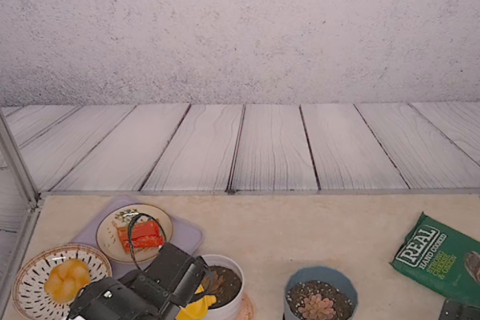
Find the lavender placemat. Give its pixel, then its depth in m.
(187, 238), 1.147 m
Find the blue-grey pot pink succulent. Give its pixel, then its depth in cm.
(320, 305), 89.8 cm
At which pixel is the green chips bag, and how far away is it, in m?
(457, 263), 1.054 m
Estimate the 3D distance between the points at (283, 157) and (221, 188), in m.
0.19
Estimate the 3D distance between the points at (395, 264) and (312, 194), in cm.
29.0
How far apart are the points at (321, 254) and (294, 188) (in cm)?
22.9
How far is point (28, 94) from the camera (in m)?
1.06
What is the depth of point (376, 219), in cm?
118.1
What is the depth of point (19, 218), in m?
1.25
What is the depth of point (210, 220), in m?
1.18
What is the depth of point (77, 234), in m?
1.14
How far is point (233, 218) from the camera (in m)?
1.19
